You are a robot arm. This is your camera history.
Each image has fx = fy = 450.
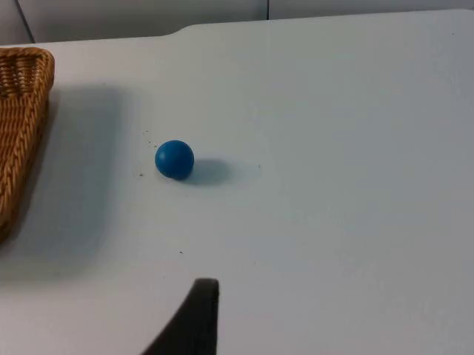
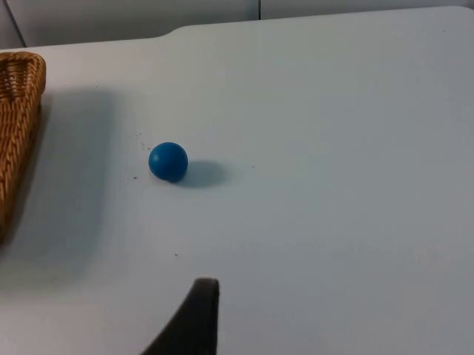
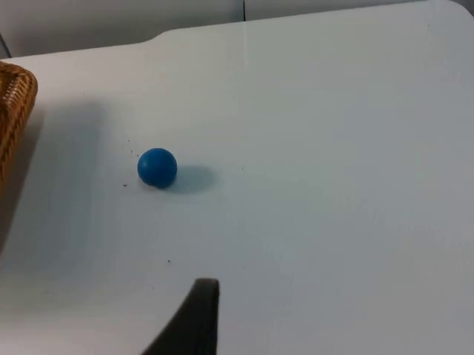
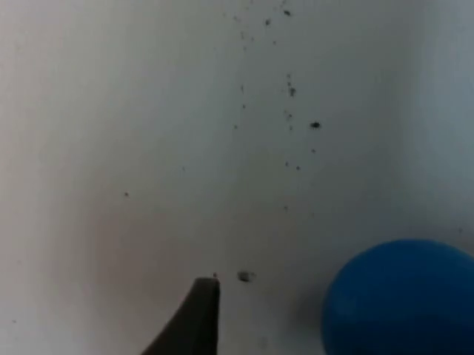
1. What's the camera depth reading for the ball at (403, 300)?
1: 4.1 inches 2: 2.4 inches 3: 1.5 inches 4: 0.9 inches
1
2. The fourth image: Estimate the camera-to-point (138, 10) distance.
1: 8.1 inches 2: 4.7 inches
2
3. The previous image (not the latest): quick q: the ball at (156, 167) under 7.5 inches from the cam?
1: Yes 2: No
2
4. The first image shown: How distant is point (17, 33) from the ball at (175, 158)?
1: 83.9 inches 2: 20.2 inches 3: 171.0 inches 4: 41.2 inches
2
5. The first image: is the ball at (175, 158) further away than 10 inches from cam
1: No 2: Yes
2
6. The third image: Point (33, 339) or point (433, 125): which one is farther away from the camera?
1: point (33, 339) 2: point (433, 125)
2
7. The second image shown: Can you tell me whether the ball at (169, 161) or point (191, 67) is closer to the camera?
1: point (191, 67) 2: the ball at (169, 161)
2
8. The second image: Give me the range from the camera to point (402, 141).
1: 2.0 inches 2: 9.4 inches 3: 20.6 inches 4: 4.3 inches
3
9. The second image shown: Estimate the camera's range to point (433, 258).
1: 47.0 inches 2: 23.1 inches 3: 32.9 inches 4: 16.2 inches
4
